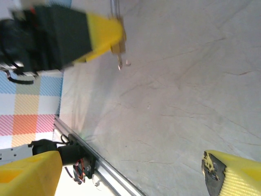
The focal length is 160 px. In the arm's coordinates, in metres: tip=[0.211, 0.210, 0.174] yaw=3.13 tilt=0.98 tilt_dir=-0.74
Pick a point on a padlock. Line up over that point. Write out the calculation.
Padlock: pixel (118, 45)
Going straight down, the gripper lands at: (227, 136)
Error right in the picture ~ -0.057 m
Error up in the picture ~ 0.101 m
Picture right, in the arm's axes = (cos(yaw), sin(yaw)) = (cos(3.13), sin(3.13)) = (-1.000, 0.012)
Picture up, in the arm's axes = (-sin(yaw), cos(yaw)) = (-0.012, -1.000)
Move = error right * picture right + error up * picture up = -0.057 * (-1.000, 0.012) + 0.101 * (-0.012, -1.000) = (0.056, -0.102) m
Goal = tip + move = (0.211, 0.210) + (0.056, -0.102) = (0.267, 0.108) m
Length of the move = sqrt(0.056**2 + (-0.102)**2) = 0.116 m
Already lined up (within 0.02 m)? 0.116 >= 0.02, so no
